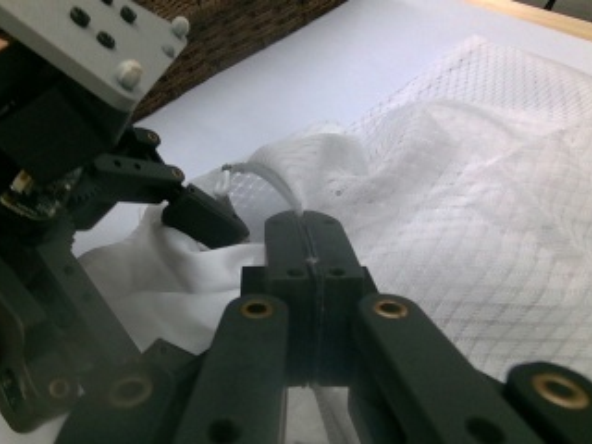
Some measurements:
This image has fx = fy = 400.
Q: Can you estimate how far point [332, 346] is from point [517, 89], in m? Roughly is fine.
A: Roughly 0.28 m in a straight line.
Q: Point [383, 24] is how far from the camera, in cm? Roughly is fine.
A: 38 cm or so.
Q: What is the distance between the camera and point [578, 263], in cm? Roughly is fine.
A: Roughly 20 cm.
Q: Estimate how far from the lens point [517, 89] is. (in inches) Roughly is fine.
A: Close to 12 in.
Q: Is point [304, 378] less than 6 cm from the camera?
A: no
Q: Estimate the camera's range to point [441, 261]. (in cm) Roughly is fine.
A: It's roughly 19 cm from the lens.
